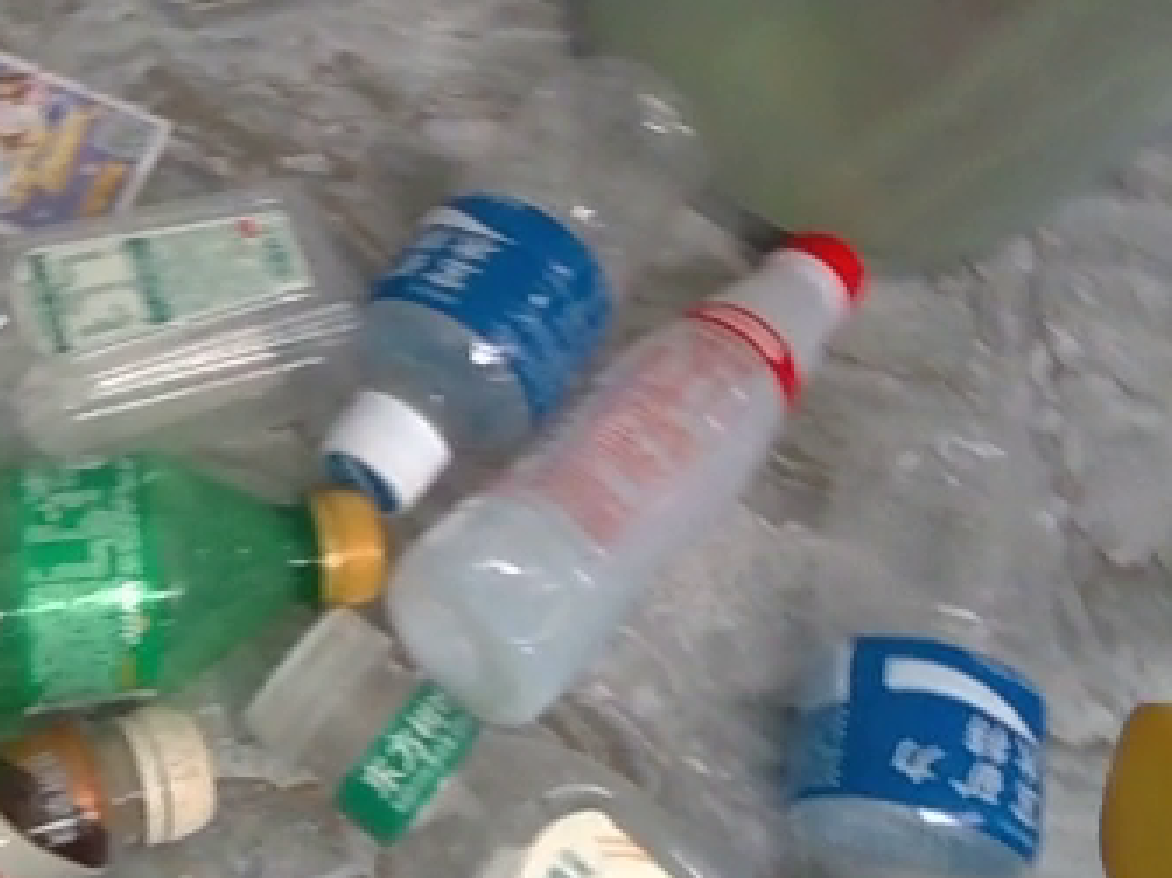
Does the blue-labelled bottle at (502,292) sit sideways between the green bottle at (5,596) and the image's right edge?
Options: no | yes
yes
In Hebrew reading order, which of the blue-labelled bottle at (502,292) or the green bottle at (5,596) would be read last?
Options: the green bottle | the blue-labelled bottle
the green bottle
